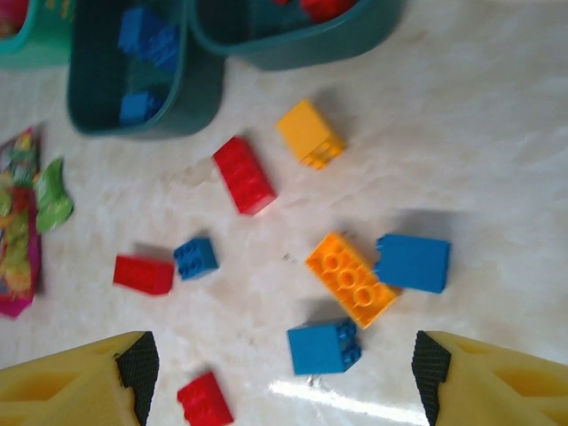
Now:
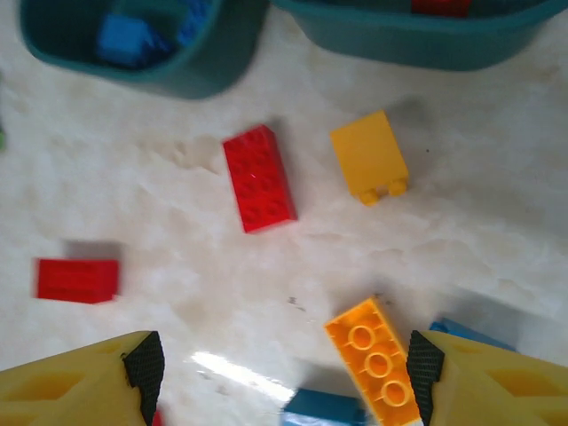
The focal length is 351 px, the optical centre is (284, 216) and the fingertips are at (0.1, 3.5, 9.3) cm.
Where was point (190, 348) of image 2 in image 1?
[224, 317]
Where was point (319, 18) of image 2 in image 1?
[252, 50]
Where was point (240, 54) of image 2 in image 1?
[213, 94]
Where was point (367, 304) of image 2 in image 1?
[330, 237]
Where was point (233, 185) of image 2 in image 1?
[225, 183]
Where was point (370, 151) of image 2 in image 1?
[303, 128]
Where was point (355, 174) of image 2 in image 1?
[297, 146]
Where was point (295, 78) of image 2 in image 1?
[254, 98]
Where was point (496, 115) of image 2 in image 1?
[392, 78]
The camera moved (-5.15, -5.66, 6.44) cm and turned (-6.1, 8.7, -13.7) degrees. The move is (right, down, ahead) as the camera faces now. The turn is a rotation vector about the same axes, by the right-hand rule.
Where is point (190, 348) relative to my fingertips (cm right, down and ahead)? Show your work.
Same point in image 1: (224, 317)
Lens distortion: small
Without the rotation = (224, 317) rotated by (6.1, -8.7, 13.7) degrees = (151, 258)
Parallax in y = 258 - 348 = -90 px
Pixels from centre = 258 - 216 = 42 px
Depth = (focal length * move down - pixels from centre * move ahead) / parallax = (351 * (-5.66) - 42 * 6.44) / (-90) = (-1986.66 - 270.48) / (-90) = -2257.14 / (-90) = 25.1 cm
Right of the camera = (x - centre x) * depth / focal length = (190 - 284) * 25.1 / 351 = -6.7 cm
Down from the camera = (y - centre y) * depth / focal length = (348 - 216) * 25.1 / 351 = 9.4 cm
From the fingertips = (right, down, depth) - fingertips = (-6.7, 9.4, 25.1) - (0.1, 3.5, 9.3) = (-6.8, 5.9, 15.8) cm
If I closed now, would that point be between the fingertips? no
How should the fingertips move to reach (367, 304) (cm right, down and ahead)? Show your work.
Same point in image 1: (330, 237)
Lens distortion: small
Without the rotation = (330, 237) rotated by (6.1, -8.7, 13.7) degrees = (275, 204)
Parallax in y = 204 - 304 = -100 px
Pixels from centre = 204 - 216 = -12 px
Depth = (focal length * move down - pixels from centre * move ahead) / parallax = (351 * (-5.66) - (-12) * 6.44) / (-100) = (-1986.66 - (-77.28)) / (-100) = -1909.38 / (-100) = 19.1 cm
Right of the camera = (x - centre x) * depth / focal length = (367 - 284) * 19.1 / 351 = 4.5 cm
Down from the camera = (y - centre y) * depth / focal length = (304 - 216) * 19.1 / 351 = 4.8 cm
From the fingertips = (right, down, depth) - fingertips = (4.5, 4.8, 19.1) - (0.1, 3.5, 9.3) = (4.4, 1.3, 9.8) cm
If I closed now, would that point be between the fingertips? no
